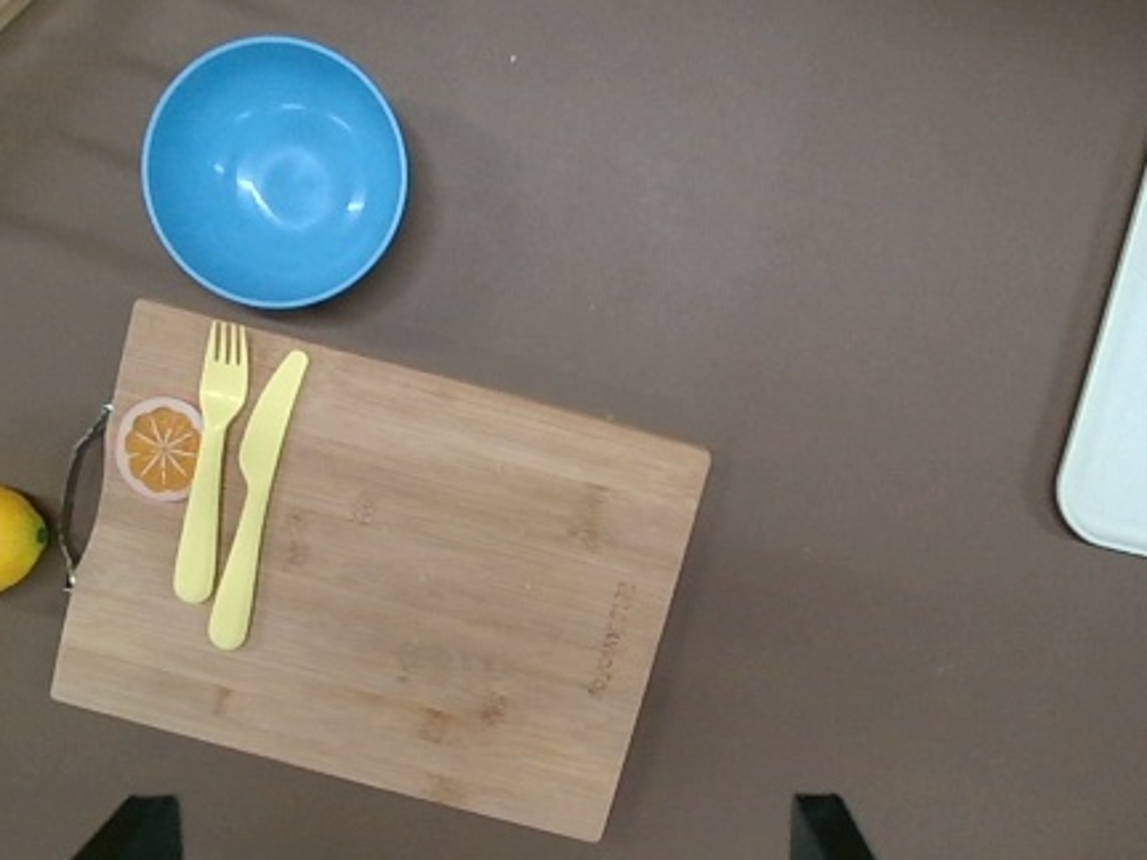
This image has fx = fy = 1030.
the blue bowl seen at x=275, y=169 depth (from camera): 56.0 centimetres
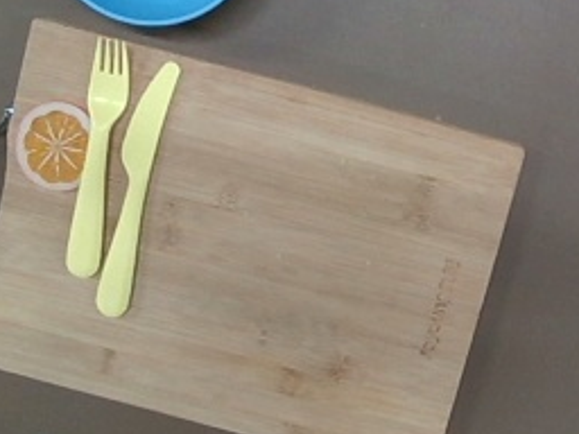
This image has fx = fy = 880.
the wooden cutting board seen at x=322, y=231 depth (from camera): 57.6 centimetres
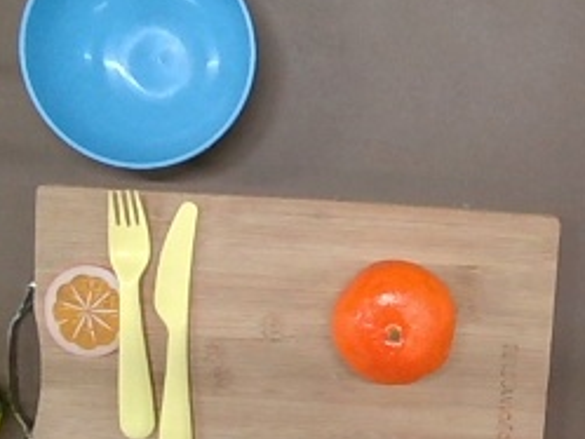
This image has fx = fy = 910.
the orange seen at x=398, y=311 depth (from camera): 52.5 centimetres
